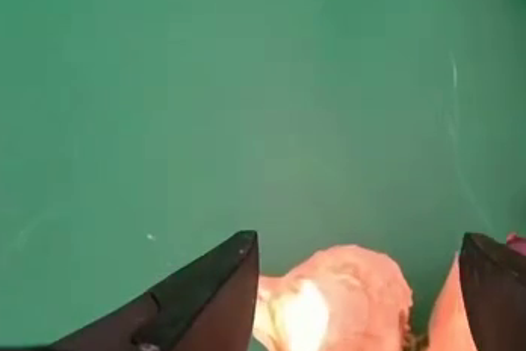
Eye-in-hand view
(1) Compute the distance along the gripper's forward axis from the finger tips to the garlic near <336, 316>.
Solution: 0.4 in
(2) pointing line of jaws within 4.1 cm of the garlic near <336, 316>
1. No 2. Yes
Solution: 2. Yes
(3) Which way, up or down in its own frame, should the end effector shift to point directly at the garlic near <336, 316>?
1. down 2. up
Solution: 1. down
